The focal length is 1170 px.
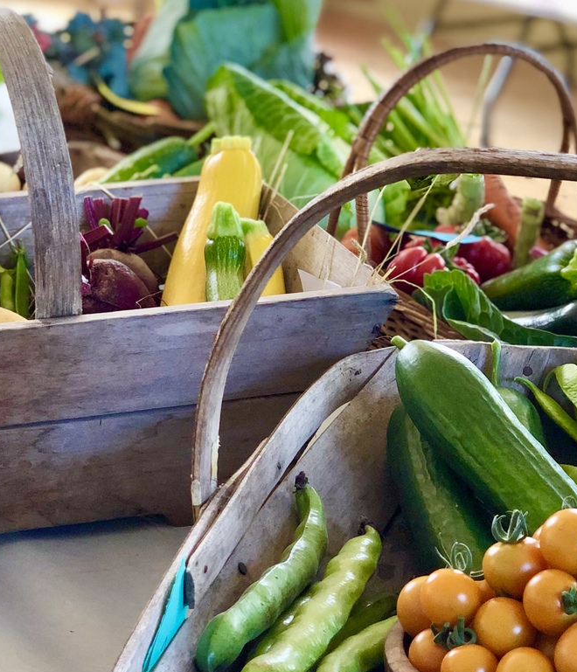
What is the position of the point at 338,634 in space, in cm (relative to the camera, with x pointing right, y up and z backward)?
(3, -19, -75)

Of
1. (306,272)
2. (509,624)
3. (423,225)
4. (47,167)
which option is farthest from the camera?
(423,225)

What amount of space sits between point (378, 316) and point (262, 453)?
204mm

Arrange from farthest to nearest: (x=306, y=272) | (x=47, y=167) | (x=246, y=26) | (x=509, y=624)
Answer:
(x=246, y=26) > (x=306, y=272) > (x=47, y=167) > (x=509, y=624)

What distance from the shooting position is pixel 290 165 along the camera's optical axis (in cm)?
143

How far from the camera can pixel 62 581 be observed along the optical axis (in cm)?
90

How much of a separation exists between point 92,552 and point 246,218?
1.27 ft

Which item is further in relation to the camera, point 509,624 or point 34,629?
point 34,629

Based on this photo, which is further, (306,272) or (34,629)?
(306,272)

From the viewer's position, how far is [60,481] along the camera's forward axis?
914mm

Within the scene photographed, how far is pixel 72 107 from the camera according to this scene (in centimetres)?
172

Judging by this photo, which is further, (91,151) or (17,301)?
(91,151)

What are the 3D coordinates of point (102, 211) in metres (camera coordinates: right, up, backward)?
(-0.18, 0.12, -1.15)

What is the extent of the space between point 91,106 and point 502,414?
1070 millimetres

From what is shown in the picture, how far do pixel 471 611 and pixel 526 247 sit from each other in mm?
676

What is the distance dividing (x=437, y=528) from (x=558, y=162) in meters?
0.26

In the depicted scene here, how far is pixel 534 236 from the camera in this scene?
1267 mm

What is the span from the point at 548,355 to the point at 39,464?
1.35ft

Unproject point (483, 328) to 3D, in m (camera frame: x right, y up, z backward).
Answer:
(0.17, 0.01, -1.03)

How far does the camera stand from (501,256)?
123 cm

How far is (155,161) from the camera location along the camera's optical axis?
1.51 meters

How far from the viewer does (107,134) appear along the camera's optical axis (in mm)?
1726

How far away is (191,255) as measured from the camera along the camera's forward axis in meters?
1.07
